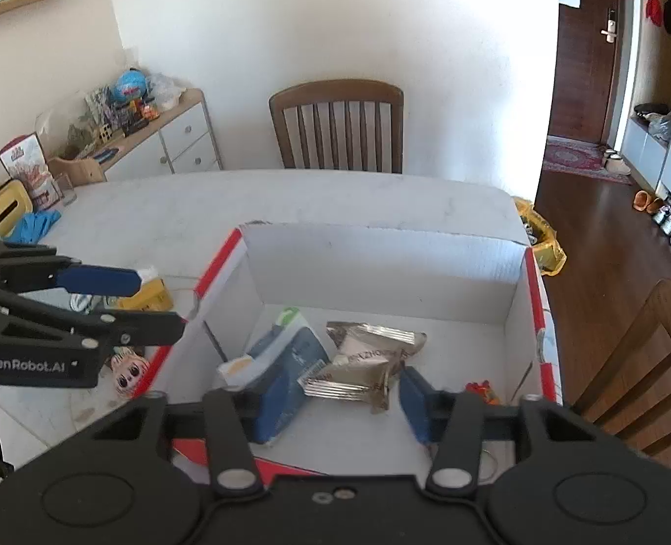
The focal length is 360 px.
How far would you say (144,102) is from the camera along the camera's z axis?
1.119 m

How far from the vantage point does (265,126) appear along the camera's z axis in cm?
132.1

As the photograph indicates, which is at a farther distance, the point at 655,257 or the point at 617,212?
the point at 617,212

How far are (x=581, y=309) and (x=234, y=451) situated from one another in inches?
62.66

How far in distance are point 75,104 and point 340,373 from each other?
1281 millimetres

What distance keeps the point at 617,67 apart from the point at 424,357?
303.8 cm

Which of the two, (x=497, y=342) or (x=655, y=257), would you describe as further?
(x=655, y=257)

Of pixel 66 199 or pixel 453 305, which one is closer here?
pixel 453 305

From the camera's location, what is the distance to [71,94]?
894 mm

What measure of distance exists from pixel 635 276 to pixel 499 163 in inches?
37.99

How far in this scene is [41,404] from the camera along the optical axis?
336 millimetres

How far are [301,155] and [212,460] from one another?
1.324m

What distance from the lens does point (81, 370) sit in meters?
0.113

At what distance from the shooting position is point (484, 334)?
35.1 cm

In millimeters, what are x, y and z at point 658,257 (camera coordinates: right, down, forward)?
(1766, -109, 1411)

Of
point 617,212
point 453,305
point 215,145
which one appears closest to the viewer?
point 453,305

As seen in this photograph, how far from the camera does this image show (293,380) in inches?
11.94

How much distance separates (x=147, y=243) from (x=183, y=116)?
838 mm

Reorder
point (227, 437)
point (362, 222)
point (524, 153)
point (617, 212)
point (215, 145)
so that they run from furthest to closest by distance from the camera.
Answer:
point (617, 212) > point (215, 145) > point (524, 153) > point (362, 222) > point (227, 437)

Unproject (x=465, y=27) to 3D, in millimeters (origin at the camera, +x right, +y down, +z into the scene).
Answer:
(404, -786, 918)

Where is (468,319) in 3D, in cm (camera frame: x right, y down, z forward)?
(13.9, 4.8, 36.2)

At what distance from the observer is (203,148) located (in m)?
1.324

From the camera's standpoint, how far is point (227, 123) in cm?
133.8
